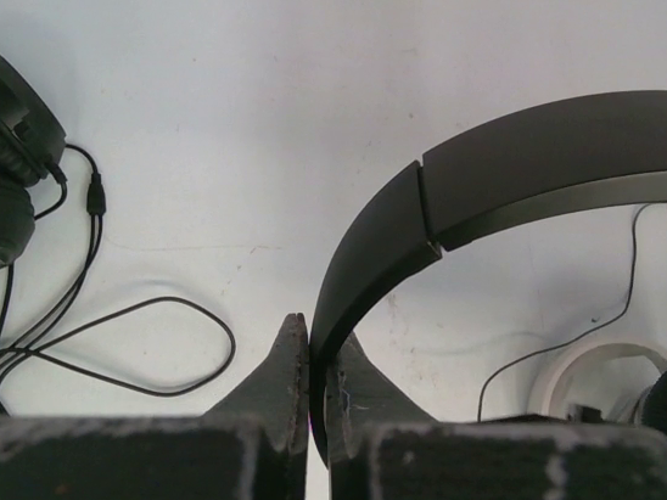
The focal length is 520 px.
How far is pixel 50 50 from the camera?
1.453 ft

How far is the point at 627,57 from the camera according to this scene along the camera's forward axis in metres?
0.638

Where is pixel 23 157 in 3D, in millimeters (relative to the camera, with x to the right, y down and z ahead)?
(-213, -63, 356)

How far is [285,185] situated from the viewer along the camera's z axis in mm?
485

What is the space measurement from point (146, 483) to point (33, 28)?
1.698 feet

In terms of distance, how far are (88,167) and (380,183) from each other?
26.3cm

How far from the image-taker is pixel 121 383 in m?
0.415

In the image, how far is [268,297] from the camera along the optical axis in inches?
18.28

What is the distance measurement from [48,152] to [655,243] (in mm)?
625

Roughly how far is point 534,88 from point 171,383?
48.9 centimetres

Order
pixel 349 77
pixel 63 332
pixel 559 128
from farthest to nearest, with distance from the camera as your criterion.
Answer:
1. pixel 349 77
2. pixel 63 332
3. pixel 559 128

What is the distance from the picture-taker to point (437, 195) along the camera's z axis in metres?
0.091

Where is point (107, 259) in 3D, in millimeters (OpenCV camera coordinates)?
(-187, 8, 430)

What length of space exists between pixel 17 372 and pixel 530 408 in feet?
1.511

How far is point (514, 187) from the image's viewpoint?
8.2cm

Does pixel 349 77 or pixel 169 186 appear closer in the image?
pixel 169 186

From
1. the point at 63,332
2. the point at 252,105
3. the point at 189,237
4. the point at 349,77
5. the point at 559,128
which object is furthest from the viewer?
the point at 349,77

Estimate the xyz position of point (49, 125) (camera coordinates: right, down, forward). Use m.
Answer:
(-0.200, -0.087, 0.366)

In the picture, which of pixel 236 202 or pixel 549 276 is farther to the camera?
pixel 549 276

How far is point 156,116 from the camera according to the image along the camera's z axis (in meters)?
0.461

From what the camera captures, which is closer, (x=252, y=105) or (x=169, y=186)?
(x=169, y=186)

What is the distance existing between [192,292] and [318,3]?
0.311 metres

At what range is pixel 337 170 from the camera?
50.3cm
